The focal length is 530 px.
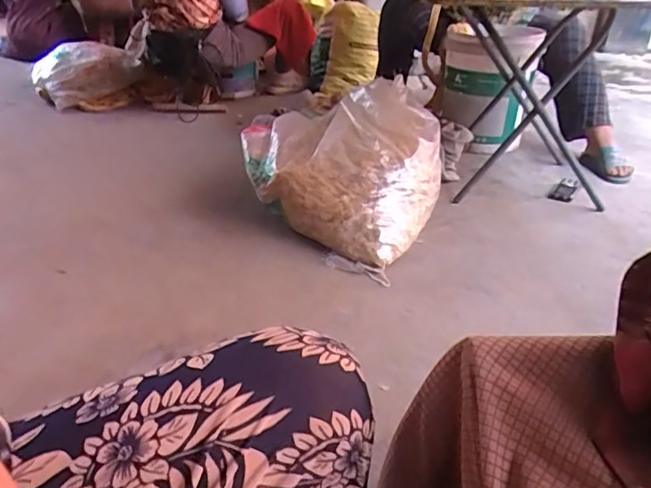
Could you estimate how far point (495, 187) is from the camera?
147.2 centimetres

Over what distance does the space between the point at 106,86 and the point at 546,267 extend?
80.49 inches

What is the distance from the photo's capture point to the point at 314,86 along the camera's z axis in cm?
256.6

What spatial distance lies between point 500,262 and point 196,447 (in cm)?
102.4

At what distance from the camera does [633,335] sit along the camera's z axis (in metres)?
0.279

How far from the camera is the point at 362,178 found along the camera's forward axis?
1142 millimetres

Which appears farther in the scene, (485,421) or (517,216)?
(517,216)

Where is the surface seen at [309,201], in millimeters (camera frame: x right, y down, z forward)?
(-36, -93, 1157)

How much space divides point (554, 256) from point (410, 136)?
1.403 ft

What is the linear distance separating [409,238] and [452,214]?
279 mm

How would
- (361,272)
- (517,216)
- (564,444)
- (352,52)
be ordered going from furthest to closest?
(352,52) > (517,216) > (361,272) > (564,444)

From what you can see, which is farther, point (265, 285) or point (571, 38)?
point (571, 38)

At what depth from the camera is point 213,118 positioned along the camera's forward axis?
7.205 feet

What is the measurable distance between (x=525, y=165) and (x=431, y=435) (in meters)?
1.442

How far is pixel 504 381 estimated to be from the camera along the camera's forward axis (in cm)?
29.0

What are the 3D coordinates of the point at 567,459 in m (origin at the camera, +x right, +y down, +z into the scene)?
(0.118, 0.105, 0.258)

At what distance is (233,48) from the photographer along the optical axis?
220.4 cm

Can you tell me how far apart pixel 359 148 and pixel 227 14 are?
1319 mm

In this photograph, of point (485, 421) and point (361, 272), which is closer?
point (485, 421)

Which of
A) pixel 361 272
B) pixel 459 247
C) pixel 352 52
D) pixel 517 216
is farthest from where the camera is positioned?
pixel 352 52

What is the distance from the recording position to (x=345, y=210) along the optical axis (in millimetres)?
1133

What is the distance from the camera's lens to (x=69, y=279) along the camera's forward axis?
111.6 centimetres

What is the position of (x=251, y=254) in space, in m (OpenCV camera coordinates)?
(-0.171, 0.023, 1.226)
